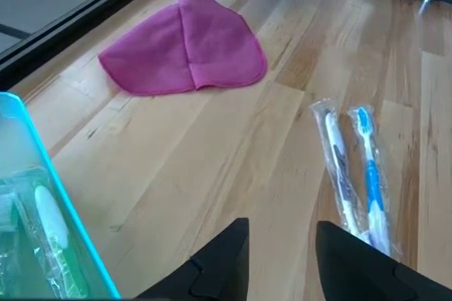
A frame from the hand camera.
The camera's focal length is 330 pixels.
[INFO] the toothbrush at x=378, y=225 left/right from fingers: right by 3.5 inches
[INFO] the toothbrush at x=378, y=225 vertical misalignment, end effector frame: down by 2.6 inches
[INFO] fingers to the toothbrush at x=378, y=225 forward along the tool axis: 5.4 inches
